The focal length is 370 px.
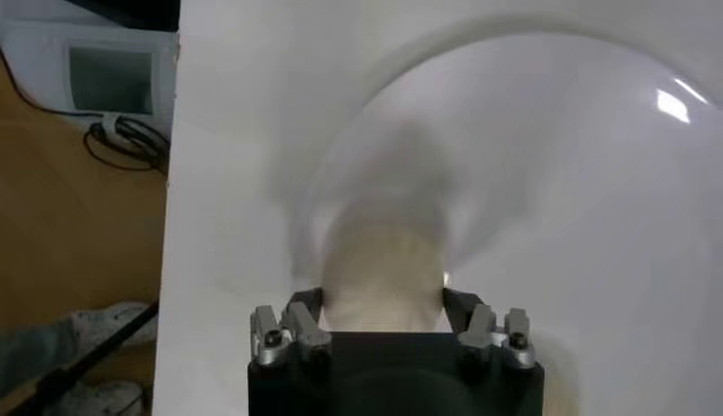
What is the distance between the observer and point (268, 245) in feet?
0.85

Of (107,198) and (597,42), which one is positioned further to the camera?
(107,198)

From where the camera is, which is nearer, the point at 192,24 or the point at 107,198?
the point at 192,24

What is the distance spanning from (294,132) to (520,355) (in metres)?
0.19

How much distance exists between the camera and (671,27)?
0.25m

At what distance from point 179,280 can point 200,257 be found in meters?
0.02

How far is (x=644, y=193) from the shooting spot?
0.25m

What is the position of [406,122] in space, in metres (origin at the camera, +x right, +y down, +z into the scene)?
(0.026, -0.056, 0.237)

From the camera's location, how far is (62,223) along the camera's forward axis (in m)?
0.97

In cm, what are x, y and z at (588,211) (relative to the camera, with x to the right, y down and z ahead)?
(15.3, 0.2, 25.2)

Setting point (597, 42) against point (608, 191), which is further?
point (608, 191)

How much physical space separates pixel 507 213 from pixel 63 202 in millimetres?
1139

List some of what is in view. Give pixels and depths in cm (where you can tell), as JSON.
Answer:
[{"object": "baozi", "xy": [379, 266]}, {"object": "plate", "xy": [543, 170], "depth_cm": 25.0}]

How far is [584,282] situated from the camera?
0.845 feet

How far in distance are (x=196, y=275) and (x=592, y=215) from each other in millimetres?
279

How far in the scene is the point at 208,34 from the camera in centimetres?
25.1

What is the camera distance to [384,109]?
0.23m

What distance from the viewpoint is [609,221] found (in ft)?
0.83
